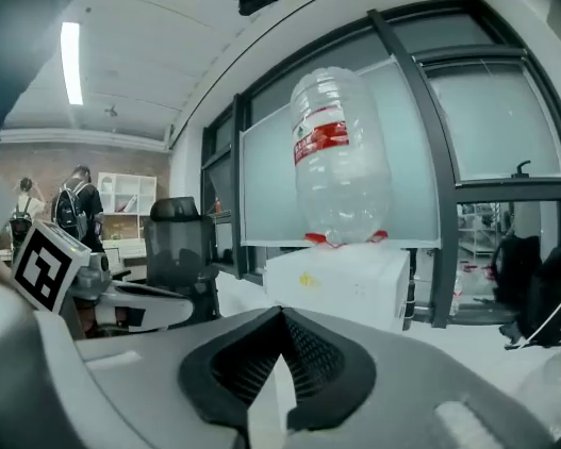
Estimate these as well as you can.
depth from camera for the dispenser located at (342, 282) Approximately 0.24 m
Looking at this photo, what's the depth of the spot at (415, 248)? Approximately 0.71 m
How far away does the spot at (396, 96) sit from the point where this was shot? Approximately 0.69 m
Estimate the real-world distance between the spot at (396, 96) and the spot at (284, 183). Approximately 0.99 m
How do the spot at (291, 153) and the spot at (246, 227) compare, which is closer to the camera? The spot at (291, 153)
The spot at (284, 183) is how far from the camera? Approximately 1.28 m
What's the camera depth reading for the spot at (243, 167)? Approximately 1.64 m
What's the camera's distance to the spot at (180, 149)? Approximately 2.24 m
